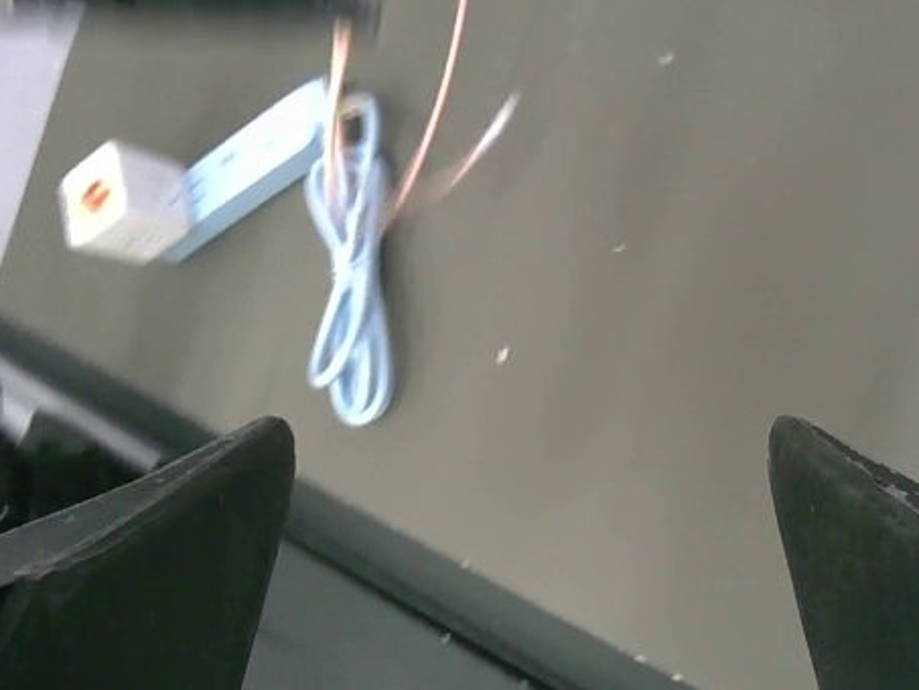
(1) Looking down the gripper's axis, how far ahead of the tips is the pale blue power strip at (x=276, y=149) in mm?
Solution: I'd say 347mm.
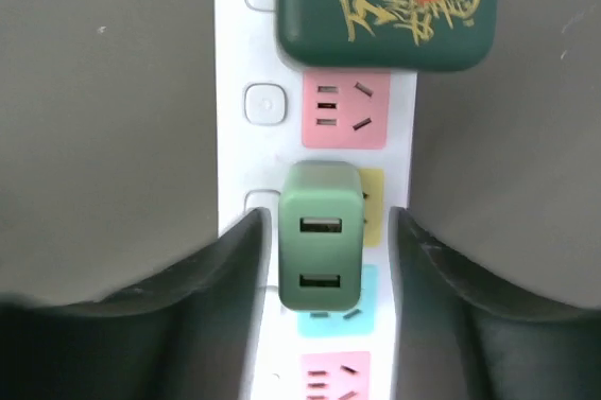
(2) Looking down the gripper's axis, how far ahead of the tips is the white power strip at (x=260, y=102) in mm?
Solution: I'd say 38mm.
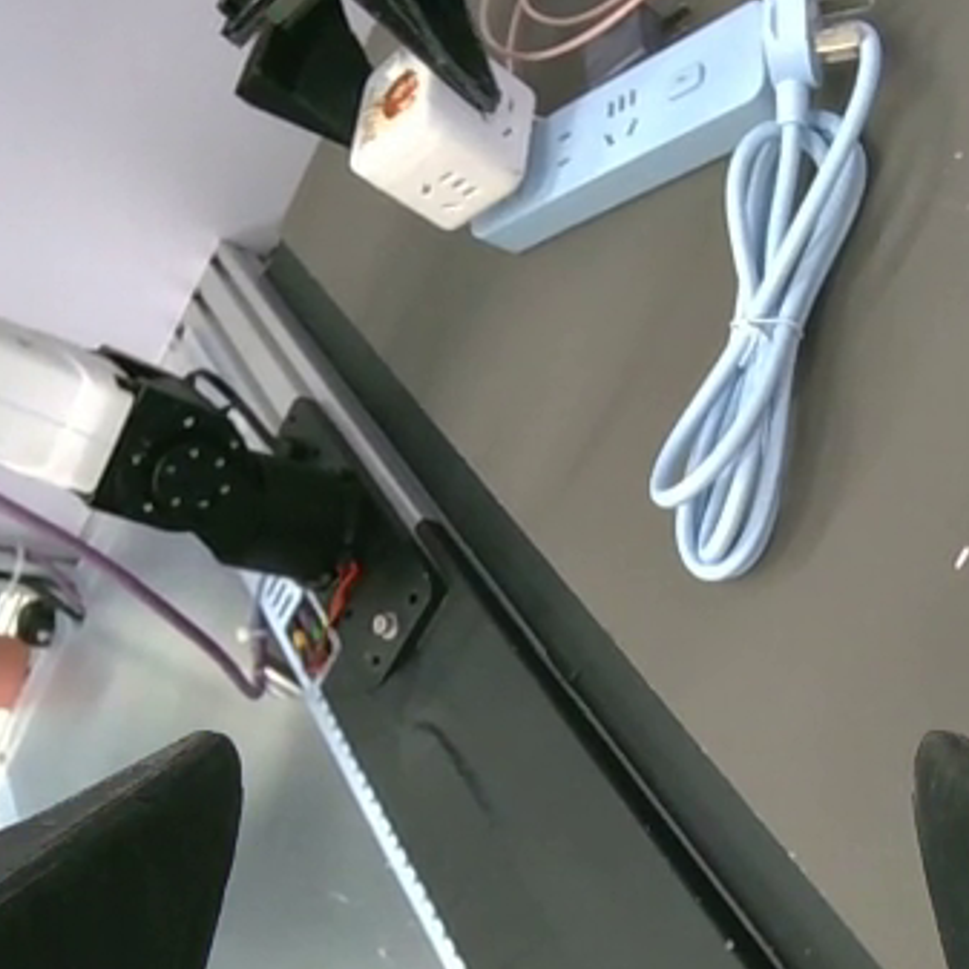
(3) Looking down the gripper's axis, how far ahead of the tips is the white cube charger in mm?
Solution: I'd say 367mm.
